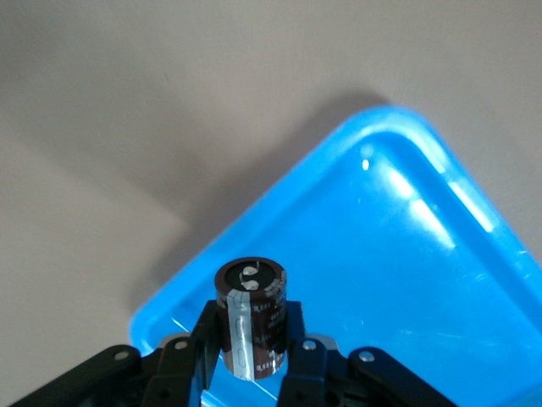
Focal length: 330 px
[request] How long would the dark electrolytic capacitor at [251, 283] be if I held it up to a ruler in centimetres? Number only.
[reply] 5.2
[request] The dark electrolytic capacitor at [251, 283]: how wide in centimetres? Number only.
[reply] 2.7
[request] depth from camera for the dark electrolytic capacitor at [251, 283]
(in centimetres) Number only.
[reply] 13.9
